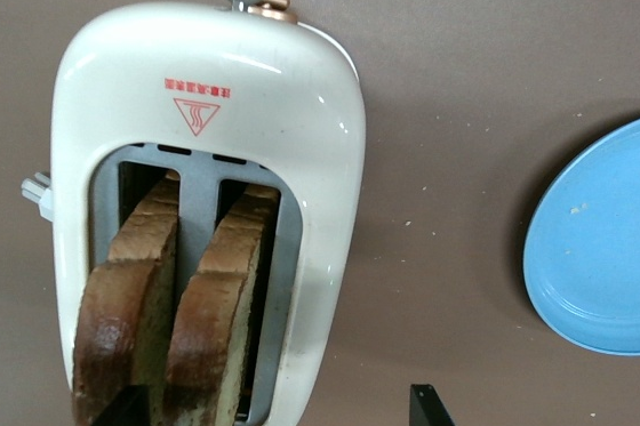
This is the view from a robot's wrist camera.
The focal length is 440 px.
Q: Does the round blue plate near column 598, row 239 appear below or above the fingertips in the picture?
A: above
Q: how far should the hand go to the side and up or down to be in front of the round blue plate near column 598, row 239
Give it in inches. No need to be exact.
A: 9 right, then 1 up
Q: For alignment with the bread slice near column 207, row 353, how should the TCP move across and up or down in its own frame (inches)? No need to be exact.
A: 1 left, then 1 up
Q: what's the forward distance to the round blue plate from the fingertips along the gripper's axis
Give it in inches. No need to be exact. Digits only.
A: 7
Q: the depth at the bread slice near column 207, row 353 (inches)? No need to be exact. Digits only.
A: 6
